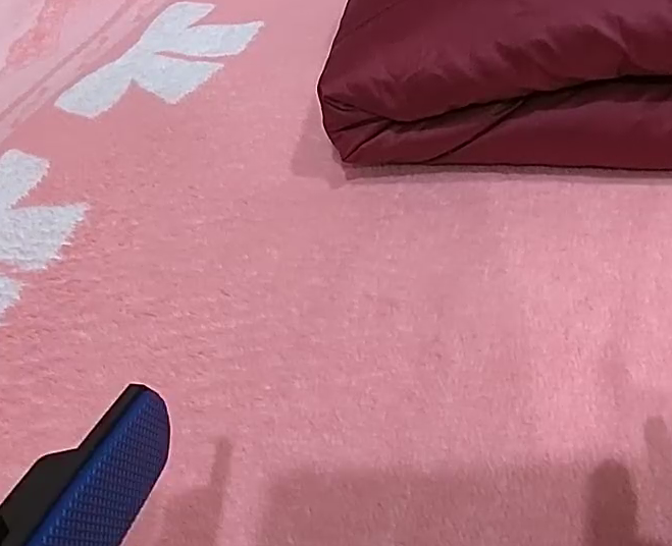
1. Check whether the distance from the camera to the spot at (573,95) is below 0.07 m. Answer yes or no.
no
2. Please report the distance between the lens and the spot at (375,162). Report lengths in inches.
The depth is 8.4 in.
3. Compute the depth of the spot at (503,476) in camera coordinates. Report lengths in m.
Somewhere near 0.136 m.
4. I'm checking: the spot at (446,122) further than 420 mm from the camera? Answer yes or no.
no
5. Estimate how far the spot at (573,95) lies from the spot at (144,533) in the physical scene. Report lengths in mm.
Around 176 mm.
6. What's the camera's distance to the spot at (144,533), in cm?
Looks like 14.8 cm.
